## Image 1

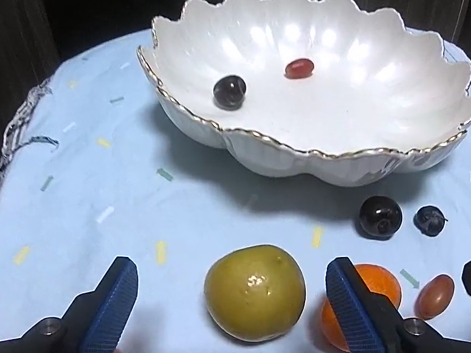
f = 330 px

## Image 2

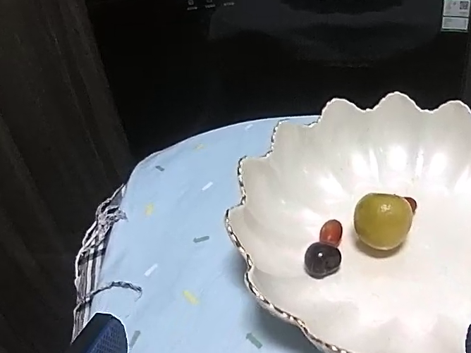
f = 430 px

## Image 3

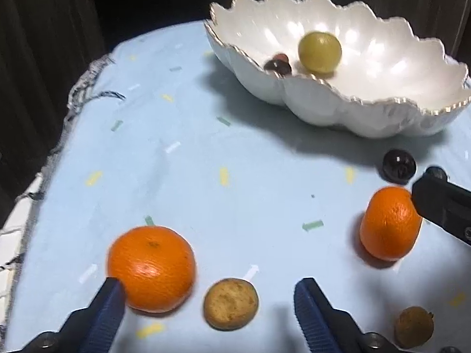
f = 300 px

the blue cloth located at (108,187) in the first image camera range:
21.8 cm
